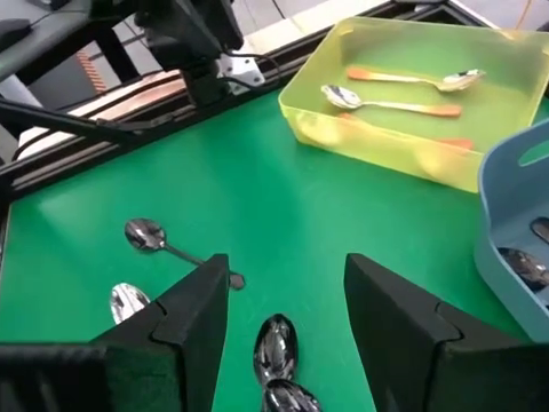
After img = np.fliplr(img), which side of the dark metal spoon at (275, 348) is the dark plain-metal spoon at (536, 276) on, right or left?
left
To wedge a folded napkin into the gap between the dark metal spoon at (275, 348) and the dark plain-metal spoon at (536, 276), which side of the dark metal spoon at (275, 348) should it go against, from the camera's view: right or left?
right
